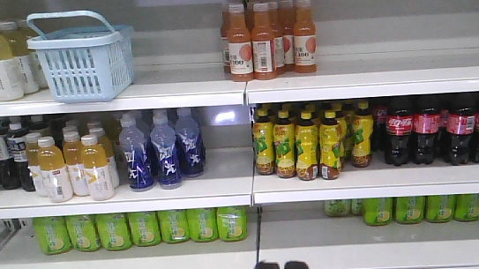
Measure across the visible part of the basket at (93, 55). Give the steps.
Actual span ≈ 24.4 cm
Opposite edges: (39, 57), (132, 55)
Apparent span = sqrt((132 - 39)^2 + (57 - 55)^2) = 93 px
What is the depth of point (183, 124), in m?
1.304
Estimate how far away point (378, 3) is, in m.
1.361
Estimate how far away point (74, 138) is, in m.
1.231
